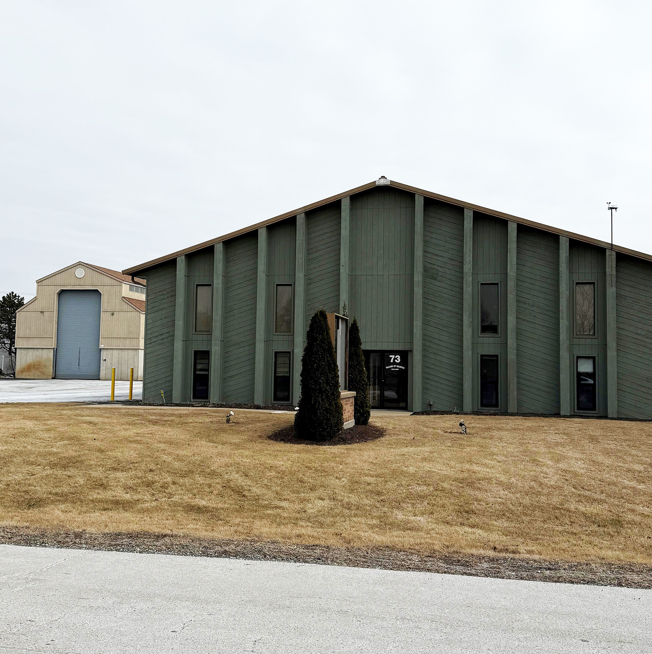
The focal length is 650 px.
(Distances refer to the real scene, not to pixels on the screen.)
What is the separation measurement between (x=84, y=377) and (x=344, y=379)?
41.1 meters

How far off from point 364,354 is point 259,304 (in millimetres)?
4306

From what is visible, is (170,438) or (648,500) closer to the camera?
(648,500)

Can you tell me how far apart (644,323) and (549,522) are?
15311mm

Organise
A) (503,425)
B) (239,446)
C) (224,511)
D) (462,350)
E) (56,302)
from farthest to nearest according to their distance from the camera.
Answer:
(56,302), (462,350), (503,425), (239,446), (224,511)

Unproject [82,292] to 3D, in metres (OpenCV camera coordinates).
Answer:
(-19.81, -2.78, 52.72)

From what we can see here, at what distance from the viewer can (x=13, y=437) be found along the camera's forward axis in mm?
13442

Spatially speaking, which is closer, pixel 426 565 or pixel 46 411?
pixel 426 565

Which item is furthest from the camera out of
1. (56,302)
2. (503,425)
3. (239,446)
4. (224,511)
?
(56,302)

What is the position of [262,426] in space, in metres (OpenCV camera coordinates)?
(-1.59, 2.51, 16.37)

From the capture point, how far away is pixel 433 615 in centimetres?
493

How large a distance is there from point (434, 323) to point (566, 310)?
4.50m

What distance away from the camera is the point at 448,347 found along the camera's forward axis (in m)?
23.5

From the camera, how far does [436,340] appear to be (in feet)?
77.4

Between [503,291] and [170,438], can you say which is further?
[503,291]

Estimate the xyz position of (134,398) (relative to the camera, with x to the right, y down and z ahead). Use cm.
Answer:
(-901, 336, 3060)

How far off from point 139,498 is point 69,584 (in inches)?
183

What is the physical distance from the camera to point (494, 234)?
23460 millimetres

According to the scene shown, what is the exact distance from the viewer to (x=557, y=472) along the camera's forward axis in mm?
12083

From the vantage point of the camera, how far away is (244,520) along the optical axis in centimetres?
888

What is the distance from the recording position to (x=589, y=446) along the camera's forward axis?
15061 mm

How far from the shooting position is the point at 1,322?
63547 millimetres

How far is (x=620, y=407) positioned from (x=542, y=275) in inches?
203
